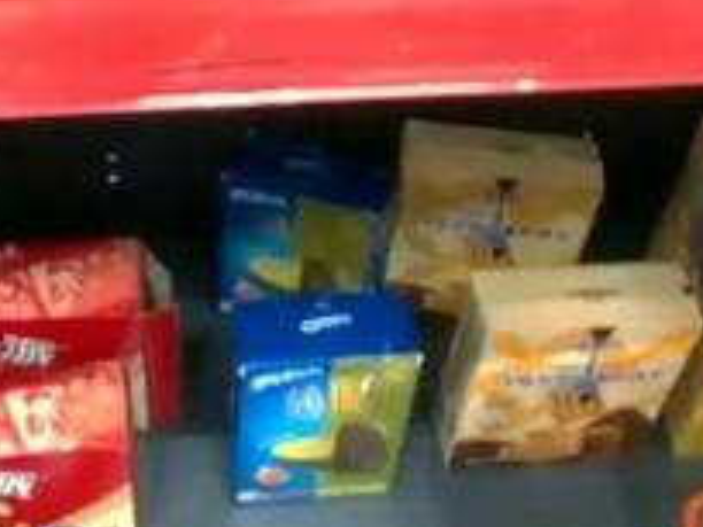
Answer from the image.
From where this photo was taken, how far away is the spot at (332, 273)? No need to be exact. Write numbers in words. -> Twenty-seven inches
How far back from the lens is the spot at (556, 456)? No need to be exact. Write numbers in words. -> Twenty-seven inches
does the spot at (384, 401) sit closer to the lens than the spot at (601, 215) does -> Yes
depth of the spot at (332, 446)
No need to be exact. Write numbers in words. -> Twenty-four inches
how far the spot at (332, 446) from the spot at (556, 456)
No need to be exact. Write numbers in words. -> Six inches
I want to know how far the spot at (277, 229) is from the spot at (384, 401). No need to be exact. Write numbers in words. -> Five inches
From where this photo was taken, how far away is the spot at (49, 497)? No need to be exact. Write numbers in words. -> Twenty-two inches
